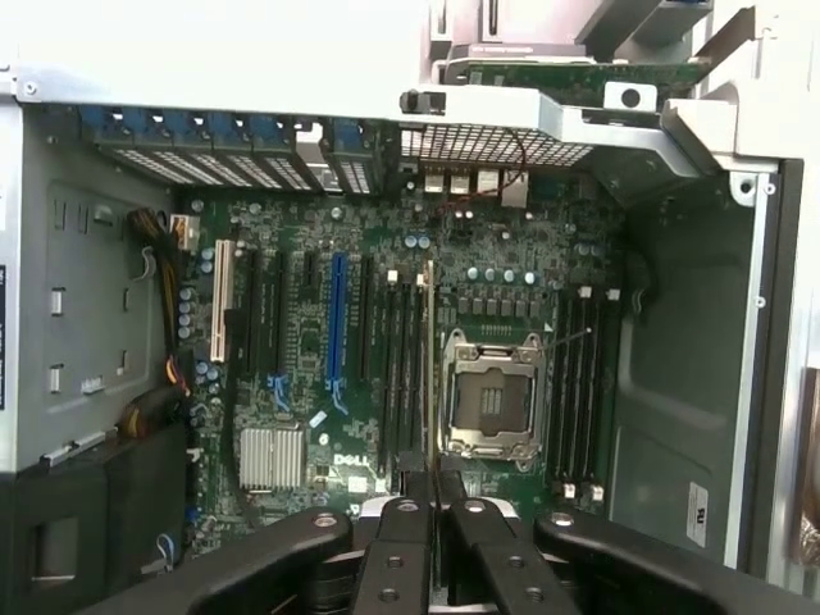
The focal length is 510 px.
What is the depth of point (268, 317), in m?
0.368
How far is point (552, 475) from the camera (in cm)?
37.0
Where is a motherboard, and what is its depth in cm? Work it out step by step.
Pixel: (377, 333)
Opposite edges: (194, 371), (617, 343)
Size in the image = √((617 − 194)² + (371 − 343)²) = 424 px
Real size ≈ 30.9 cm
Depth = focal length × real size ÷ size in the image = 510 × 30.9 ÷ 424 = 37.2 cm
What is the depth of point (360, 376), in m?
0.365
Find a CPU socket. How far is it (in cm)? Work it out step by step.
Pixel: (491, 381)
Opposite edges: (489, 457), (495, 345)
Size in the image = √((495 − 489)² + (457 − 345)²) = 112 px
Real size ≈ 8.3 cm
Depth = focal length × real size ÷ size in the image = 510 × 8.3 ÷ 112 = 37.8 cm
